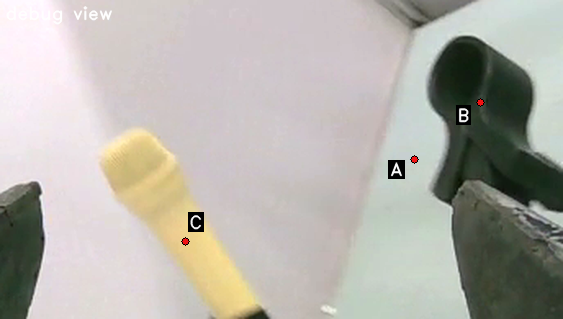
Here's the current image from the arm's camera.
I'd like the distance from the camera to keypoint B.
It's about 36.0cm away.
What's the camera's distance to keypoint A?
It's 97.6cm away.
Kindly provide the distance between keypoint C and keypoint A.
Estimated: 55.2cm.
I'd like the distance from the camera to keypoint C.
Looks like 48.6cm.
